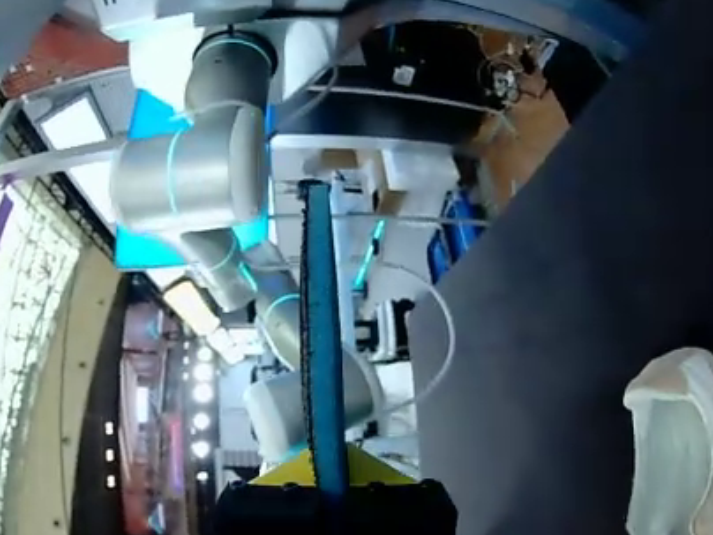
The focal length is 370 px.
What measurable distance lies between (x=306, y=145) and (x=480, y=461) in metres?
1.76

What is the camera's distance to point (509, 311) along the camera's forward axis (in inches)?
22.20

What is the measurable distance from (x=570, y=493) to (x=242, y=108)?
0.63m

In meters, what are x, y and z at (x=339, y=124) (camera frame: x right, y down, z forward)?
(-0.081, -0.751, 1.857)

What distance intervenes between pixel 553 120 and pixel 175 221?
161.2 centimetres

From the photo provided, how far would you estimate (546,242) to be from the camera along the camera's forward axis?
472 millimetres

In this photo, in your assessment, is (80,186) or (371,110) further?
(80,186)

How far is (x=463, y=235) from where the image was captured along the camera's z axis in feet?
6.57

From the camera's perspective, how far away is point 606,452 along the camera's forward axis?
12.47 inches

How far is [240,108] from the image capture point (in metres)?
0.40

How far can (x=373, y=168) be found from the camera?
220.3cm

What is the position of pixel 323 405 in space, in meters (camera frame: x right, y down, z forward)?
(-0.008, 0.033, 0.086)

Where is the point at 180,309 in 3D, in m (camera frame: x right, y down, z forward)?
(-2.767, 0.631, 5.409)

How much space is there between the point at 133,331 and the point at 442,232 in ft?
19.57

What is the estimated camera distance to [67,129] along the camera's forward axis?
2.15 m

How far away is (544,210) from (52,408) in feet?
20.67

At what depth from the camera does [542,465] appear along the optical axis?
0.43 metres

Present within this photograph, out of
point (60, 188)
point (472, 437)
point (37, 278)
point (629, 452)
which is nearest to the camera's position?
point (629, 452)

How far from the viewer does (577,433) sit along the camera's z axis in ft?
1.23

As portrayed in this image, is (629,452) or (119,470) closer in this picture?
(629,452)

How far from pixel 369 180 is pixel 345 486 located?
2265 mm

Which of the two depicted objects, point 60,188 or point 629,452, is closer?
point 629,452

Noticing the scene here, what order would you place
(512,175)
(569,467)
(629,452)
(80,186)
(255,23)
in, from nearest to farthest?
(629,452) → (569,467) → (255,23) → (512,175) → (80,186)
